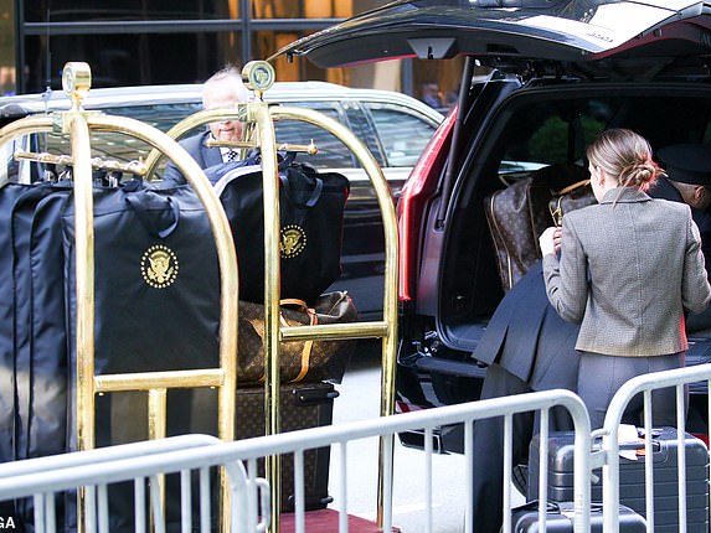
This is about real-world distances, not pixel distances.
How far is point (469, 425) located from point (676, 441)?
4.92ft

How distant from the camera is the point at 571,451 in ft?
26.3

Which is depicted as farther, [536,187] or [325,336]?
[536,187]

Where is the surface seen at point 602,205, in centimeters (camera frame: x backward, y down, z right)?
(-893, -20, 79)

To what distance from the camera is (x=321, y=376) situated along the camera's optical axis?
9257mm

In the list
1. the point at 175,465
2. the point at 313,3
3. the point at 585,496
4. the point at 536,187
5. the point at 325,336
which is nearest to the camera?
the point at 175,465

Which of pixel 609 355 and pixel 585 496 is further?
pixel 609 355

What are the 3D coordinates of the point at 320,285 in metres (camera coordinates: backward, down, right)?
(-9.39, 0.06, -0.12)

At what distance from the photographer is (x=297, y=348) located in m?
9.05

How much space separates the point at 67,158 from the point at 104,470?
298 cm

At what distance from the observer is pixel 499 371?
9.56 m

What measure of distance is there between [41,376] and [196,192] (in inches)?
26.5

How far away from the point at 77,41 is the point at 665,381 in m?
19.8

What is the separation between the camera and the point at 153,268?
774 cm

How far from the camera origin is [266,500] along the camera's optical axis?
637 cm

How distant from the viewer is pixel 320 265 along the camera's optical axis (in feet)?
30.5

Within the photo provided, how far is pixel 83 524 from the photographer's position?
742cm

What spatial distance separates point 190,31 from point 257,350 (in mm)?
18445

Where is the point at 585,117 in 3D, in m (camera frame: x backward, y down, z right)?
(-11.65, -0.62, 0.96)

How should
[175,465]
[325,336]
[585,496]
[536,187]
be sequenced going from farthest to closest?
[536,187]
[325,336]
[585,496]
[175,465]

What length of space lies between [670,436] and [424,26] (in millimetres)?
1573

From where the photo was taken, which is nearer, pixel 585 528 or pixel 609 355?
pixel 585 528

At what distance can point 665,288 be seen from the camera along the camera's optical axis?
8825 mm
